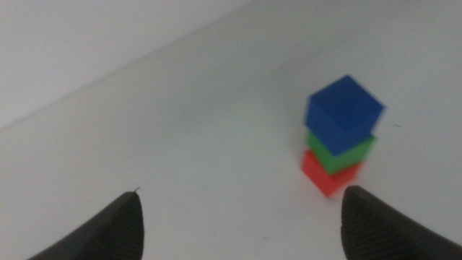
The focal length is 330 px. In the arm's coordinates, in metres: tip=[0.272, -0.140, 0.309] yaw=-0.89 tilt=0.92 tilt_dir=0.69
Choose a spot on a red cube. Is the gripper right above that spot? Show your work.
Red cube: at (325, 174)
Where the gripper would land: below the image
Error right in the image ~ 0.102 m
Error up in the image ~ 0.122 m
Image right, in the arm's axes = (cos(yaw), sin(yaw)) = (cos(-0.89), sin(-0.89)) = (0.629, -0.777)
Image up, in the arm's axes = (-sin(yaw), cos(yaw)) = (0.777, 0.629)
Move = error right * image right + error up * image up = 0.102 * (0.629, -0.777) + 0.122 * (0.777, 0.629) = (0.159, -0.003) m
Target = tip + move = (0.272, -0.140) + (0.159, -0.003) = (0.431, -0.143) m
Distance to move = sqrt(0.159**2 + (-0.003)**2) = 0.159 m
Lined up (within 0.02 m)? 0.159 >= 0.02, so no
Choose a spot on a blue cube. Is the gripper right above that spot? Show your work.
Blue cube: at (343, 115)
Where the gripper would land: below the image
Error right in the image ~ 0.103 m
Error up in the image ~ 0.139 m
Image right, in the arm's axes = (cos(yaw), sin(yaw)) = (cos(-0.89), sin(-0.89)) = (0.629, -0.777)
Image up, in the arm's axes = (-sin(yaw), cos(yaw)) = (0.777, 0.629)
Move = error right * image right + error up * image up = 0.103 * (0.629, -0.777) + 0.139 * (0.777, 0.629) = (0.173, 0.007) m
Target = tip + move = (0.272, -0.140) + (0.173, 0.007) = (0.445, -0.133) m
Distance to move = sqrt(0.173**2 + 0.007**2) = 0.173 m
Lined up (within 0.02 m)? 0.173 >= 0.02, so no
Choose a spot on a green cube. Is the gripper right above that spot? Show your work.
Green cube: at (343, 155)
Where the gripper would land: below the image
Error right in the image ~ 0.112 m
Error up in the image ~ 0.123 m
Image right, in the arm's axes = (cos(yaw), sin(yaw)) = (cos(-0.89), sin(-0.89)) = (0.629, -0.777)
Image up, in the arm's axes = (-sin(yaw), cos(yaw)) = (0.777, 0.629)
Move = error right * image right + error up * image up = 0.112 * (0.629, -0.777) + 0.123 * (0.777, 0.629) = (0.166, -0.010) m
Target = tip + move = (0.272, -0.140) + (0.166, -0.010) = (0.438, -0.150) m
Distance to move = sqrt(0.166**2 + (-0.010)**2) = 0.166 m
Lined up (within 0.02 m)? 0.166 >= 0.02, so no
